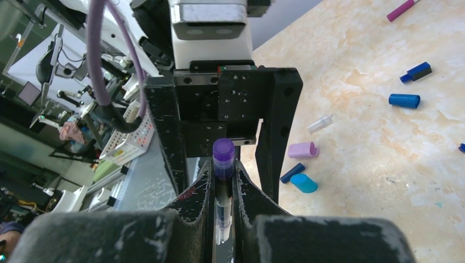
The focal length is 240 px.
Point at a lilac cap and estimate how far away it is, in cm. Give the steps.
Position in the image: (223, 145)
Edge pixels: (223, 138), (223, 161)
Apparent size = 161 - 138 = 23 px
Actual size ~ 1.1 cm
Distance from the camera = focal length * actual size / apparent size = 240 * 1.1 / 23 = 11.5 cm
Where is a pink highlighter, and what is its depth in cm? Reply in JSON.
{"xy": [396, 13], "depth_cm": 39.5}
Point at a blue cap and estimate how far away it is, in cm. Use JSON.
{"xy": [301, 181], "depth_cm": 31.5}
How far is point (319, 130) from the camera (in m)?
0.378
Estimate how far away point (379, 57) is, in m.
0.377
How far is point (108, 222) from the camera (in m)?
0.033
